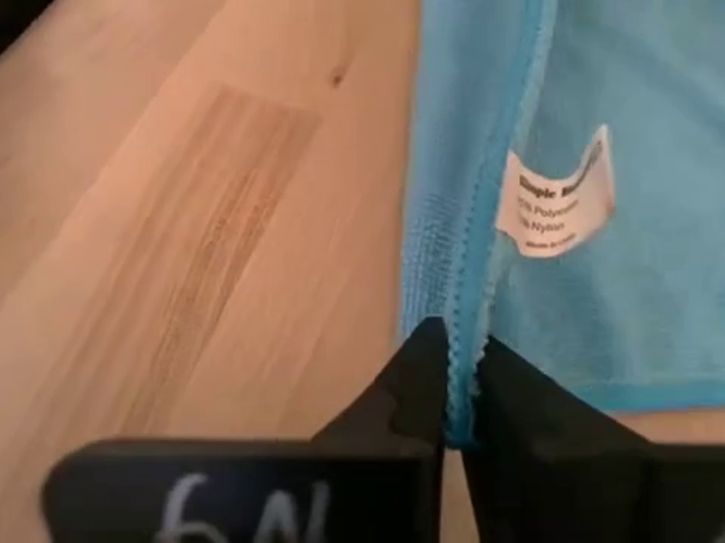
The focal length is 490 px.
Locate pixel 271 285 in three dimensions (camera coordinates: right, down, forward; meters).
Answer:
(-0.022, 0.003, 0.121)

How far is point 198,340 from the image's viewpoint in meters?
0.114

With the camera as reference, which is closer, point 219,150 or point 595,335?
point 595,335

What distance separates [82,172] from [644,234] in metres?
0.149

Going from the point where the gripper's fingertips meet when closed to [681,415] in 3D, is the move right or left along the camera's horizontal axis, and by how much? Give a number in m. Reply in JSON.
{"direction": "right", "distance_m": 0.058}

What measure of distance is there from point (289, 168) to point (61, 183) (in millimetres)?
57

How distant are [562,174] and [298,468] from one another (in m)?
0.122

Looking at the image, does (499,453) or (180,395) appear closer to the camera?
(499,453)

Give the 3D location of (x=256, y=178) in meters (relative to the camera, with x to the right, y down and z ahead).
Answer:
(-0.028, -0.025, 0.133)

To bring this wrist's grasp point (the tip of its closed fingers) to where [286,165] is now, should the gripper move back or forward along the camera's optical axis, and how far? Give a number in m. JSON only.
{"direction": "forward", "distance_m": 0.028}

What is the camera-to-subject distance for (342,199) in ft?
0.433

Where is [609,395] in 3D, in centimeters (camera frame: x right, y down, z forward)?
(5.8, 2.9, 11.0)

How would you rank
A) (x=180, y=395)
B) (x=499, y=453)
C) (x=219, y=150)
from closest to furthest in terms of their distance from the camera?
1. (x=499, y=453)
2. (x=180, y=395)
3. (x=219, y=150)

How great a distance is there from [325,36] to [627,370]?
132mm

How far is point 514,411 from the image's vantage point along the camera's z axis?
6.6cm

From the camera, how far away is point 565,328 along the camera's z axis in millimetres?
115

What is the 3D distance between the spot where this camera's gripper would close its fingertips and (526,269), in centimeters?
3.2

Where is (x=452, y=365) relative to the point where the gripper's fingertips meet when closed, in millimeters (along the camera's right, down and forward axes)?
(-3, -2, -21)

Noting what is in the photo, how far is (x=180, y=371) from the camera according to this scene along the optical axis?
111 millimetres

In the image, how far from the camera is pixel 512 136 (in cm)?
13.2

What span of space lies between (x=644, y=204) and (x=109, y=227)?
5.56 inches

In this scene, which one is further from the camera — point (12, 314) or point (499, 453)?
point (12, 314)

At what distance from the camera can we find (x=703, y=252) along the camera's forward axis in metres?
0.126

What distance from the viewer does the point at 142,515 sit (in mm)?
36

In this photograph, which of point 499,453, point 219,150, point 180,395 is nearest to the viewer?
point 499,453

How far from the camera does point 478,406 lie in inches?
2.98

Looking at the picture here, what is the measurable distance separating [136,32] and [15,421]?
0.113 m
